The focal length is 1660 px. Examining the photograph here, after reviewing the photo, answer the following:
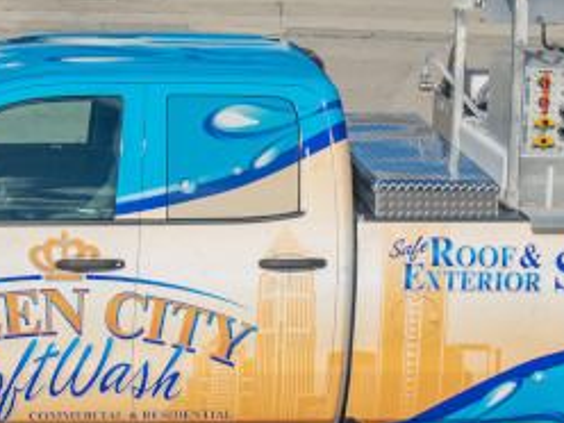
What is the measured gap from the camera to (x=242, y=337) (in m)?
6.02

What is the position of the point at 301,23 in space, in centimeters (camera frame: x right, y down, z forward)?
(23, -226, 2015)

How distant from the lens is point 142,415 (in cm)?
607

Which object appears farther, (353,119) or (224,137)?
(353,119)

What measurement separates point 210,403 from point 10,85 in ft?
4.53

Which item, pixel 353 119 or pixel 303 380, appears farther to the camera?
pixel 353 119

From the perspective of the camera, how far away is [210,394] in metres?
6.05

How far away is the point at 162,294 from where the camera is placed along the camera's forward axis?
5977 millimetres

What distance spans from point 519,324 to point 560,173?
0.63 metres

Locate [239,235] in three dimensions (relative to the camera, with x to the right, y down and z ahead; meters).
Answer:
(-0.15, 0.09, 6.04)

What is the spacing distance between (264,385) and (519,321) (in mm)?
971

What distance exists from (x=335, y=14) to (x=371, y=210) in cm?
1487

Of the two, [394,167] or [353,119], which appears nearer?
[394,167]

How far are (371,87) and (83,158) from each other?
31.7 ft

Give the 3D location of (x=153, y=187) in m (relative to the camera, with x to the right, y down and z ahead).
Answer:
(-0.47, -0.09, 6.05)

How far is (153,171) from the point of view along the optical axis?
19.9 ft

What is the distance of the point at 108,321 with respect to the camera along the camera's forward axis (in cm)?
598

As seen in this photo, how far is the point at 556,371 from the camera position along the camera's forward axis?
6.23 metres

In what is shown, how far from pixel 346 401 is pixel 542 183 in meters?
1.14

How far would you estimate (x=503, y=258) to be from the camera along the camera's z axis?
611cm

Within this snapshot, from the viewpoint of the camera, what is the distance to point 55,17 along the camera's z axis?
2012cm
